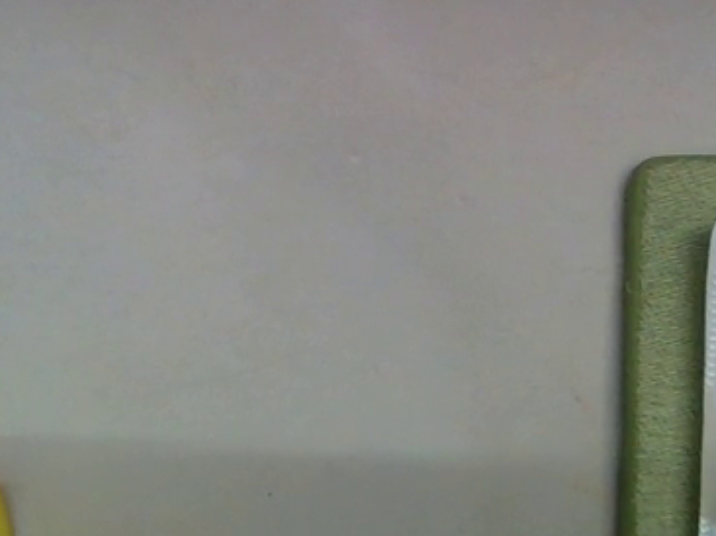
Point column 642, row 210 is how far from the camera? Measure in mm. A rough figure will do. Number only.
96

Let me know the depth of point column 124, row 270. Measure in mm. A rough figure will do. Number only.
95

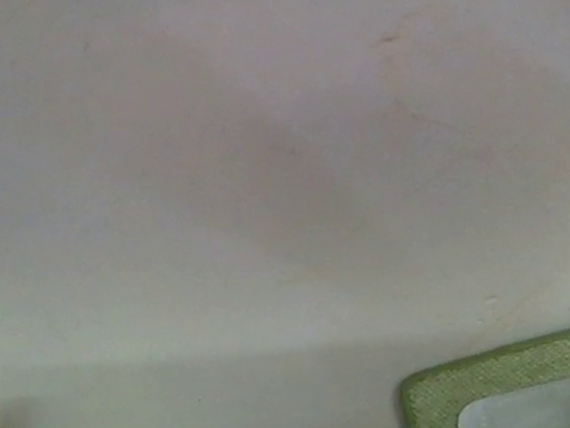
Point column 161, row 226 is how far from the camera? Measure in mm. A rough figure will do. Number only.
103

Let me know the depth of point column 535, row 363. Measure in mm. A rough figure will do. Number only.
99

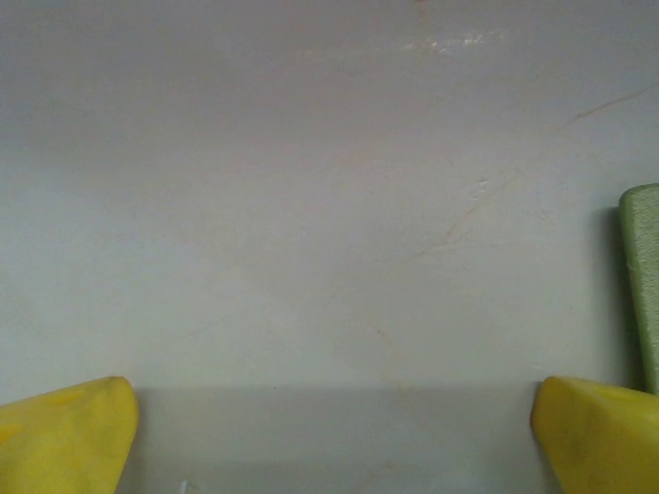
Point column 29, row 326 is how far from the camera? Measure in mm. A rough figure will do. Number only.
102

Let me know the depth of point column 256, row 144. Measure in mm. A rough figure will do. Number only.
97

